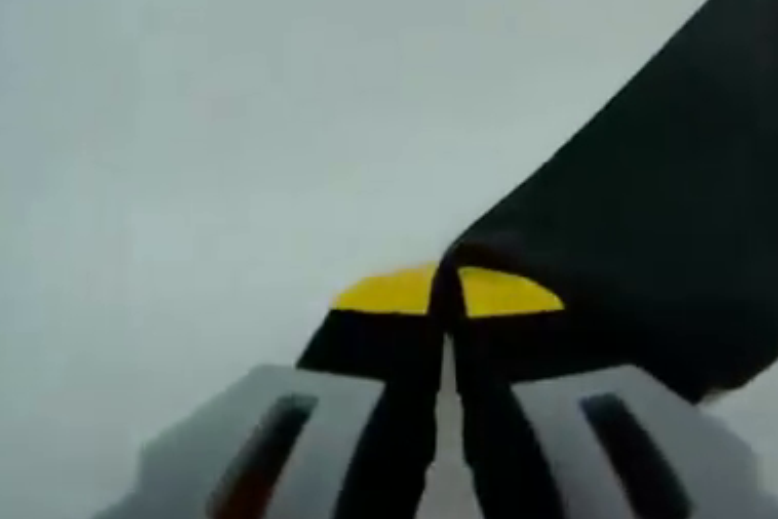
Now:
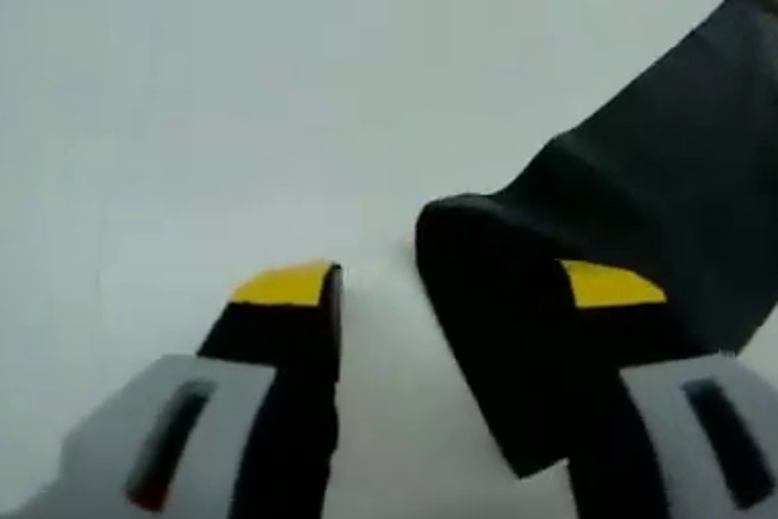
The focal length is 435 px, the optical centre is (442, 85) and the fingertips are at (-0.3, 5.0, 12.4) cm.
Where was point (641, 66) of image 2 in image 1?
[679, 22]
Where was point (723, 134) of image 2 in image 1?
[771, 92]
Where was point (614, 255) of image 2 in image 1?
[660, 237]
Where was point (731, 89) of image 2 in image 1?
[773, 39]
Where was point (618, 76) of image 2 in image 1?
[658, 35]
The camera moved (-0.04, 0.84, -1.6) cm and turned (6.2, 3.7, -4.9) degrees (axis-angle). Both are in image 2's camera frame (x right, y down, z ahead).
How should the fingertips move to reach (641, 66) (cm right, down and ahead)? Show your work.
In image 1: (679, 22)
Lens distortion: too large to triangulate
Depth ≈ 21.7 cm
Right of the camera ≈ 10.8 cm
Down from the camera ≈ -1.0 cm
Offset = (right, down, depth) − fingertips = (10.8, -1.0, 21.7) − (-0.3, 5.0, 12.4) = (11.1, -6.0, 9.3) cm
Is that point where the fingertips would close? no
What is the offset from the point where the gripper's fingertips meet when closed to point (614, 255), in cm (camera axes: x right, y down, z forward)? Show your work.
In image 1: (660, 237)
Lens distortion: too large to triangulate
Depth ≈ 14.3 cm
Right of the camera ≈ 6.4 cm
Down from the camera ≈ 6.3 cm
Offset = (right, down, depth) − fingertips = (6.4, 6.3, 14.3) − (-0.3, 5.0, 12.4) = (6.7, 1.3, 1.9) cm
Is that point where the fingertips would close? no
